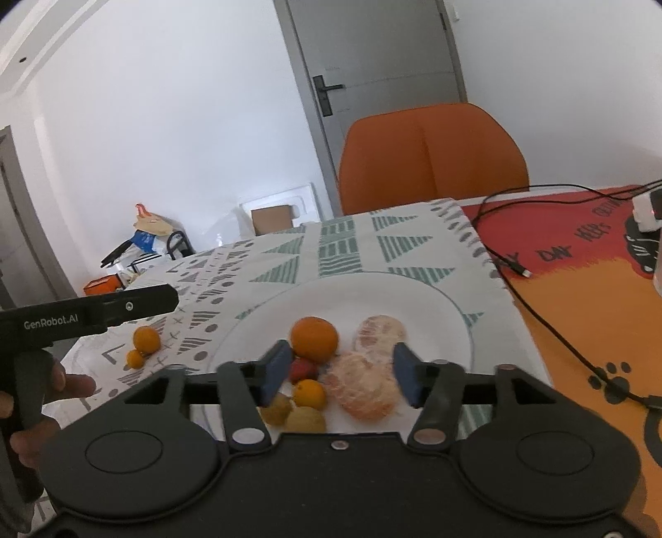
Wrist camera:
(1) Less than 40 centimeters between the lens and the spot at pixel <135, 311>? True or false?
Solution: true
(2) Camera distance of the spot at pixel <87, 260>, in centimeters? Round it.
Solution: roughly 205 centimeters
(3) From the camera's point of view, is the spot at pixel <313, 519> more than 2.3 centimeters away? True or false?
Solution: true
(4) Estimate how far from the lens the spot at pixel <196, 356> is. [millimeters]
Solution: roughly 316 millimeters
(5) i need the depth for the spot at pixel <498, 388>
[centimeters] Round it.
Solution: roughly 7 centimeters
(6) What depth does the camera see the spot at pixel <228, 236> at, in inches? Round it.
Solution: roughly 67 inches
